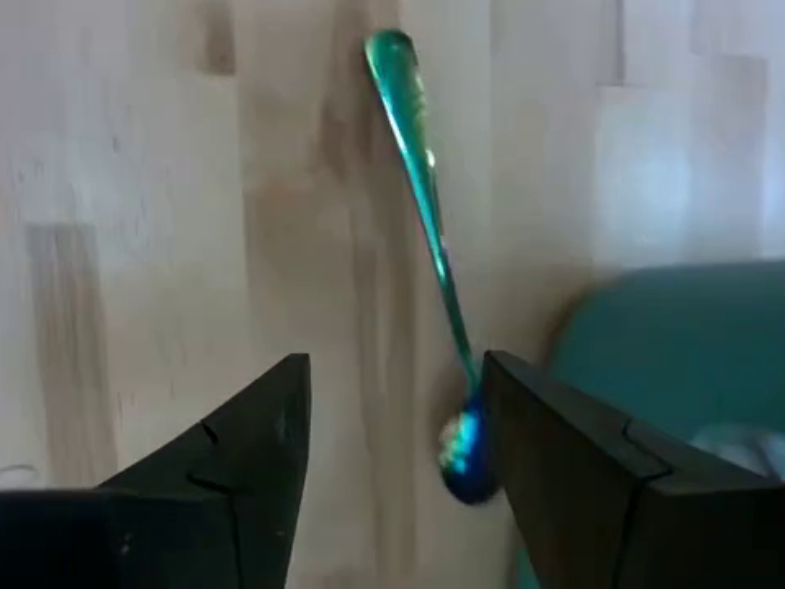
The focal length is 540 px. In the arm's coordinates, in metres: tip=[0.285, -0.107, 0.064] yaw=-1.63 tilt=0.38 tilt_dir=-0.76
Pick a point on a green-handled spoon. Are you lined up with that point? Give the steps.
Green-handled spoon: pixel (412, 138)
Spot straight below the gripper: (331, 332)
Gap right in the image: about 0.026 m
Gap up in the image: about 0.066 m
Image right, in the arm's axes = (cos(yaw), sin(yaw)) = (cos(-1.63), sin(-1.63)) = (-0.059, -0.998)
Image up, in the arm's axes = (-sin(yaw), cos(yaw)) = (0.998, -0.059)
Move = gap right * image right + gap up * image up = 0.026 * (-0.059, -0.998) + 0.066 * (0.998, -0.059) = (0.064, -0.030) m
Goal = tip + move = (0.285, -0.107) + (0.064, -0.030) = (0.349, -0.137) m
Length of the move = sqrt(0.064^2 + (-0.030)^2) = 0.071 m
Lined up (within 0.02 m)? 0.071 >= 0.02, so no
